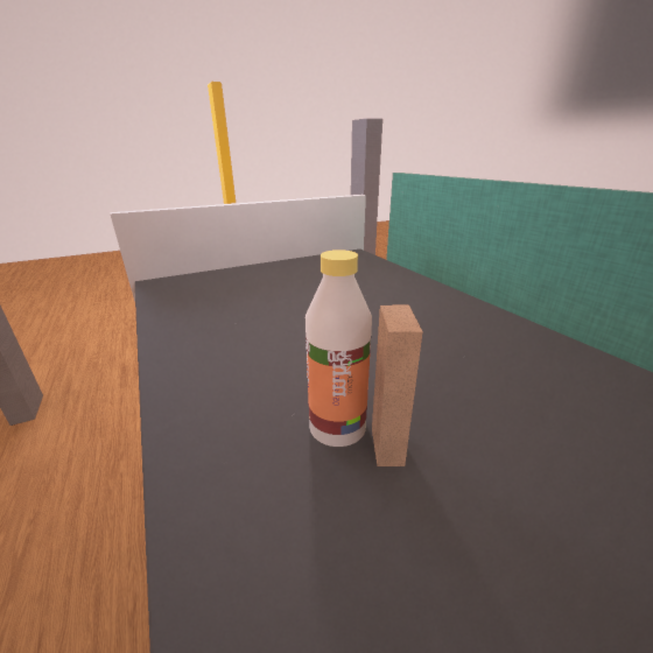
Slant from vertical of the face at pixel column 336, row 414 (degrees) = 0
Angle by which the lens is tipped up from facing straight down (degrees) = 63
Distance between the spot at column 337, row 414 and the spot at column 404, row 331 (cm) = 11.1
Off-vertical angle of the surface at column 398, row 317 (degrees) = 90
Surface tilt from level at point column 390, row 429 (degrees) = 90
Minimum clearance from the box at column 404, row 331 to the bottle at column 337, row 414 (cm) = 0.6
